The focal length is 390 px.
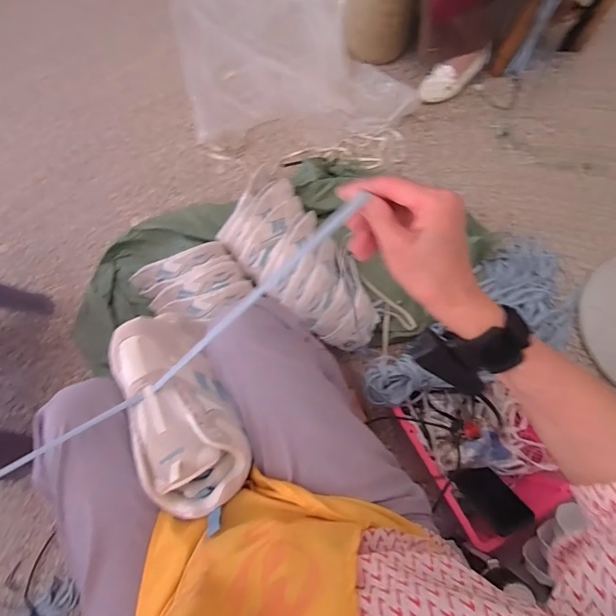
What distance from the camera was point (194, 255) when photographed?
842 mm

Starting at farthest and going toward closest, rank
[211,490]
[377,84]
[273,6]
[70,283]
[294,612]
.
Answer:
[273,6], [377,84], [70,283], [211,490], [294,612]

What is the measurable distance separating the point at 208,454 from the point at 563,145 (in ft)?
4.301

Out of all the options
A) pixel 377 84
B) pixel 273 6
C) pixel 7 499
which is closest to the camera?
pixel 7 499

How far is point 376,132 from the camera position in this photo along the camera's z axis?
111.7cm

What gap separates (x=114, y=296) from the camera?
0.948 meters

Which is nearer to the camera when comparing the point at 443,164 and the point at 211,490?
the point at 211,490

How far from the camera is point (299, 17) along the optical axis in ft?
4.087

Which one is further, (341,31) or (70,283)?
(341,31)

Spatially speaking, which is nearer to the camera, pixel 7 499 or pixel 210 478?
pixel 210 478

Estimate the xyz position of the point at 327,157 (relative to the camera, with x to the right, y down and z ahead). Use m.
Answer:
(0.057, -0.428, 1.101)

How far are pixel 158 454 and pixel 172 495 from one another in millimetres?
59

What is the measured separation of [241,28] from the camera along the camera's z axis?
4.013 feet

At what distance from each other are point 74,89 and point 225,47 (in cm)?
50.9

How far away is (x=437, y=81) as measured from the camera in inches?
44.09

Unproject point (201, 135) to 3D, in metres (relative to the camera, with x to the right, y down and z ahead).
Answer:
(-0.299, -0.483, 1.085)

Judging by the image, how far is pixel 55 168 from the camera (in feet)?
3.543

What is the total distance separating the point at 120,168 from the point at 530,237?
115.2 cm

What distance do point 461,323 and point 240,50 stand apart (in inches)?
48.43

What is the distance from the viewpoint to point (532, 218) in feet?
3.437

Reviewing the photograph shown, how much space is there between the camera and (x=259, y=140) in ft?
3.646

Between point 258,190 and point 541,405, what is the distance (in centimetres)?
76.9

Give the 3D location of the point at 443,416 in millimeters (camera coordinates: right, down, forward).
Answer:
(303, 243, 868)
